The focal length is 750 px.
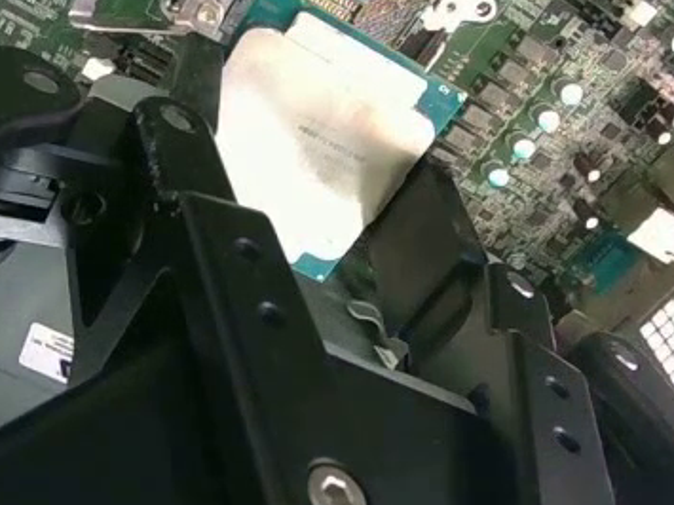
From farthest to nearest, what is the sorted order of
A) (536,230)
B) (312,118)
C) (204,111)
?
(536,230) > (312,118) > (204,111)

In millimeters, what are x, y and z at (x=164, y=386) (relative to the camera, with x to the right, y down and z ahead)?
(-17, 13, 74)

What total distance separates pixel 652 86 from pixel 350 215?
18.6cm

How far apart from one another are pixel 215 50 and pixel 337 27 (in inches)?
0.89

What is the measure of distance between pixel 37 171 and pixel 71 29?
182 millimetres

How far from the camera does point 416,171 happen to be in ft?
0.488

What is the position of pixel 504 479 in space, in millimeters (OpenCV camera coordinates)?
(18, 24, 85)

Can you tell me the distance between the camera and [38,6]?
251 millimetres

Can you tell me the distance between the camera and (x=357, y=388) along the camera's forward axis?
0.293 ft

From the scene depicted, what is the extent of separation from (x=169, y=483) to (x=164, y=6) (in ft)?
0.726

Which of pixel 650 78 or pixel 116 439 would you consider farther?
pixel 650 78

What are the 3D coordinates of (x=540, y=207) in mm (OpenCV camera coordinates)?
(83, -19, 318)

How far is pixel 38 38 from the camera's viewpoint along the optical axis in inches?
10.14

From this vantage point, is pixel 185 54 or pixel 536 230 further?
pixel 536 230

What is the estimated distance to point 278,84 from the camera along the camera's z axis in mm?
137

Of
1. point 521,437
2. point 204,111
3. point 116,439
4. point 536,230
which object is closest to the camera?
point 116,439

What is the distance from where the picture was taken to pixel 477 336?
0.113 metres

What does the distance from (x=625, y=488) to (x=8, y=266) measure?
170mm

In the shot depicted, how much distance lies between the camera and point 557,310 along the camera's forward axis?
0.326 metres

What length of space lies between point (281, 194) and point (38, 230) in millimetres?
58

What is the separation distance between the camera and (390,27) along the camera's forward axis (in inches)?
10.39

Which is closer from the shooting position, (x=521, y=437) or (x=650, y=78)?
(x=521, y=437)

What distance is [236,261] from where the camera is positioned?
84 mm
